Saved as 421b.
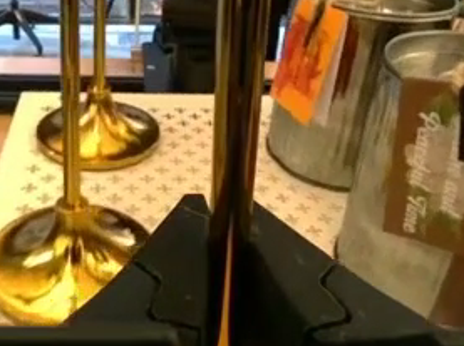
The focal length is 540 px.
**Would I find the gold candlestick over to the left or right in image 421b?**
Left.

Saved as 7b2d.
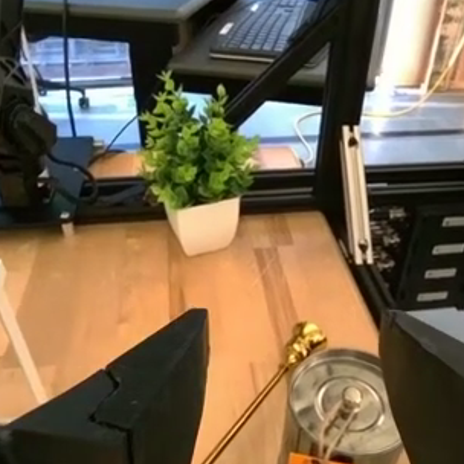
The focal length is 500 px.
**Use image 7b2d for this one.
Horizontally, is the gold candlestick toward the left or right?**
Right.

